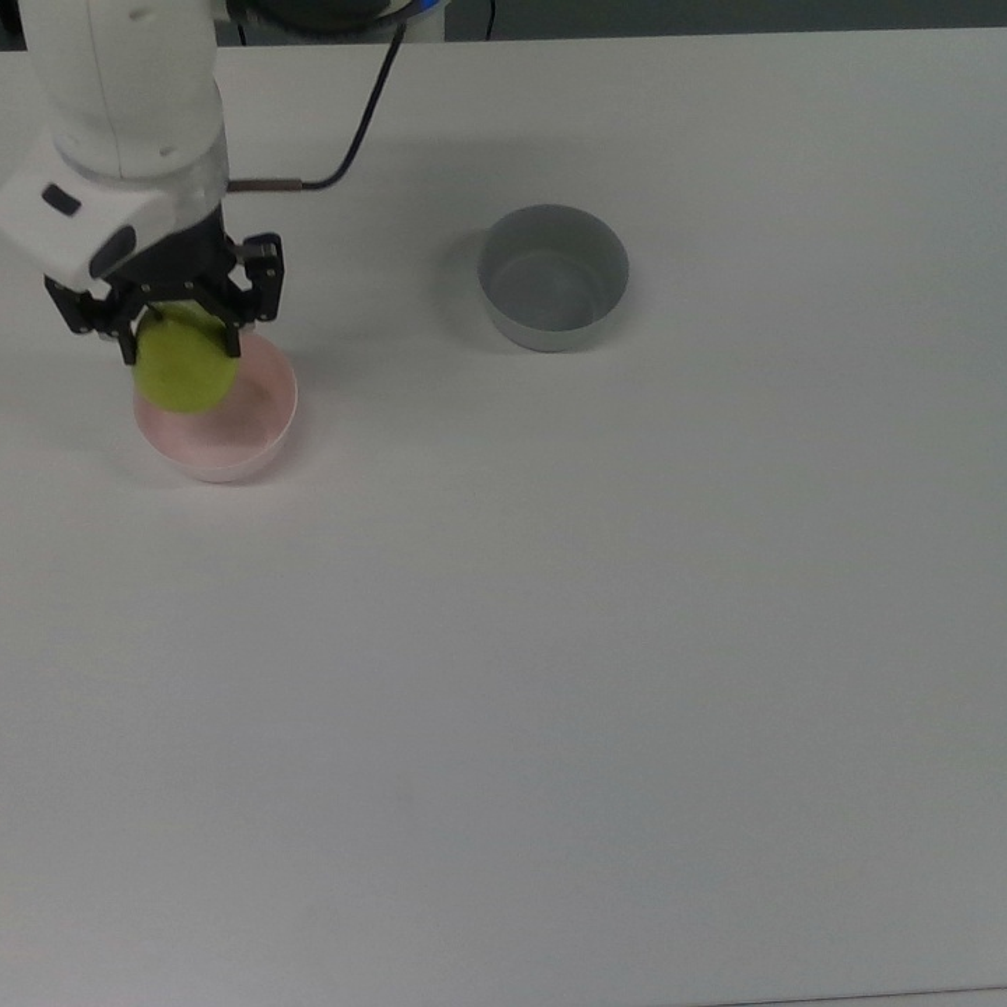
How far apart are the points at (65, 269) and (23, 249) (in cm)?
2.7
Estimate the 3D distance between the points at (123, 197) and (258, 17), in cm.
11.7
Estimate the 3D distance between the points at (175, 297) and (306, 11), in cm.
21.3
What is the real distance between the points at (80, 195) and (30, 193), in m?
0.026
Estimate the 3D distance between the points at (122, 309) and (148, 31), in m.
0.247
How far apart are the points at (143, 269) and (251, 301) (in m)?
0.109
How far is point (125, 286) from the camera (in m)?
0.752
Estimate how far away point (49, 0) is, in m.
0.530
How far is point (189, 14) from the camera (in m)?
0.554
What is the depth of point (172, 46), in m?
0.557
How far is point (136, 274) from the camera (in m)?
0.705
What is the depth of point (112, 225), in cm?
62.6
